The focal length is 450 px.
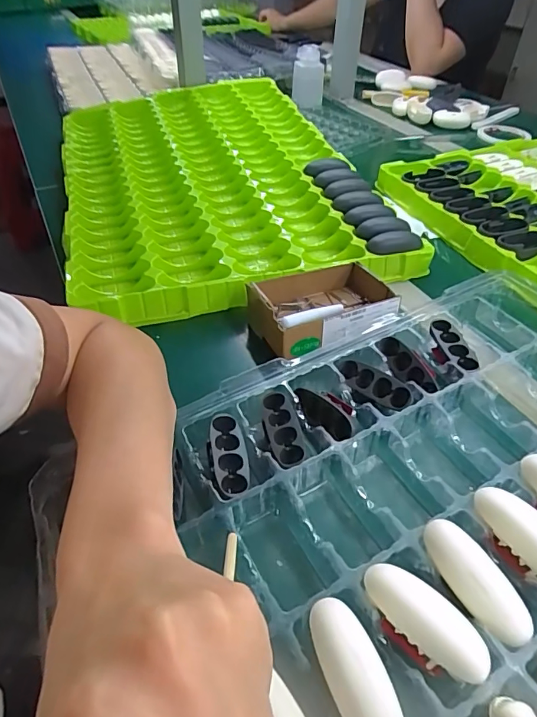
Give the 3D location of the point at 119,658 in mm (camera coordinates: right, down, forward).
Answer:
(-36, 73, 113)

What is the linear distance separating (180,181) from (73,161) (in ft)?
0.611

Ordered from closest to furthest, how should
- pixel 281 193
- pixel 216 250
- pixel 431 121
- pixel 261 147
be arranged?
pixel 216 250 < pixel 281 193 < pixel 261 147 < pixel 431 121

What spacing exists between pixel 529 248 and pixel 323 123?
0.488m

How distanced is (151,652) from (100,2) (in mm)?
2097

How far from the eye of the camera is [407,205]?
62.4cm

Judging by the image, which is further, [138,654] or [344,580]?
[344,580]

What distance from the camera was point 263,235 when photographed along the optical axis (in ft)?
1.727

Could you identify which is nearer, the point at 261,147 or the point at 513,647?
the point at 513,647

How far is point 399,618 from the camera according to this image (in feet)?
0.788

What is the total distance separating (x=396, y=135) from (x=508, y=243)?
0.416 metres

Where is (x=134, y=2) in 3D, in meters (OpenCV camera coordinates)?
(-0.468, -1.242, 1.534)

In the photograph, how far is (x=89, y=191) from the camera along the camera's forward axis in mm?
599

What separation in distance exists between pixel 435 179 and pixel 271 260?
31.1cm

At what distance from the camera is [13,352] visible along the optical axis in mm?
247

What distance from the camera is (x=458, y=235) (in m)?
0.559

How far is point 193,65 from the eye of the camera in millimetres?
904

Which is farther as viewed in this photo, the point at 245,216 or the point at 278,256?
the point at 245,216

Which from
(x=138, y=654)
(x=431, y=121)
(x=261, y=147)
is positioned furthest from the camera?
(x=431, y=121)

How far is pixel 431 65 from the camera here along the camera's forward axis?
1203 mm

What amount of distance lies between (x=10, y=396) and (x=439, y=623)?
0.254 metres

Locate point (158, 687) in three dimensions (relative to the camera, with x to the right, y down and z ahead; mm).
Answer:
(-26, 76, 109)

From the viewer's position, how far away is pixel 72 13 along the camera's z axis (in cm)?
172.3
